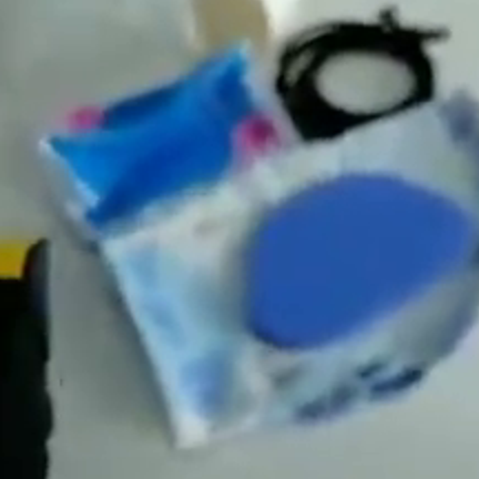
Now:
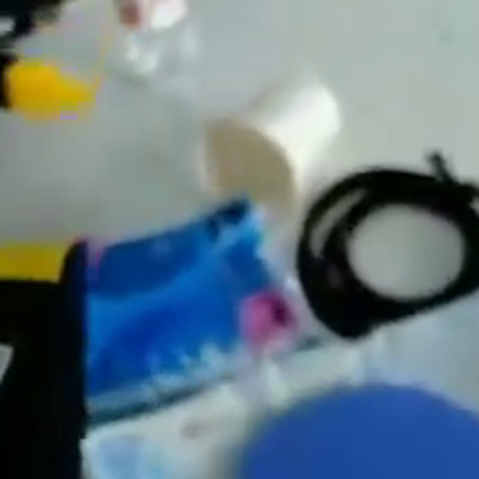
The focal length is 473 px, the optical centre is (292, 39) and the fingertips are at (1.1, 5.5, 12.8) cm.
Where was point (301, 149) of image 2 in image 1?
[275, 2]
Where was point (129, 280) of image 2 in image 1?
[131, 123]
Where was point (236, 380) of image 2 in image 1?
[236, 183]
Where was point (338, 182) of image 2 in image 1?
[304, 32]
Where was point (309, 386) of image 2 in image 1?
[299, 181]
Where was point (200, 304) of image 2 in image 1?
[197, 133]
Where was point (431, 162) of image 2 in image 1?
[382, 18]
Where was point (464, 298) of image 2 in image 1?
[418, 107]
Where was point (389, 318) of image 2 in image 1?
[357, 125]
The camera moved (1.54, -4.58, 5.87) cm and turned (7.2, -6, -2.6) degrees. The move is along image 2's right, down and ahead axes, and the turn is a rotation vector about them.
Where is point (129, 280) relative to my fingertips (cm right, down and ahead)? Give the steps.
Same point in image 1: (131, 123)
Lens distortion: too large to triangulate
Depth by eye ≈ 20.8 cm
Right of the camera ≈ -8.3 cm
Down from the camera ≈ 12.3 cm
Offset = (right, down, depth) − fingertips = (-8.3, 12.3, 20.8) − (1.1, 5.5, 12.8) = (-9.4, 6.8, 8.0) cm
Would closing now pinch that exact spot? no
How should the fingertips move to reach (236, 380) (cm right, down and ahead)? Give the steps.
Same point in image 1: (236, 183)
Lens distortion: too large to triangulate
Depth by eye ≈ 15.9 cm
Right of the camera ≈ -2.4 cm
Down from the camera ≈ 14.3 cm
Offset = (right, down, depth) − fingertips = (-2.4, 14.3, 15.9) − (1.1, 5.5, 12.8) = (-3.5, 8.8, 3.1) cm
Would closing now pinch that exact spot? no
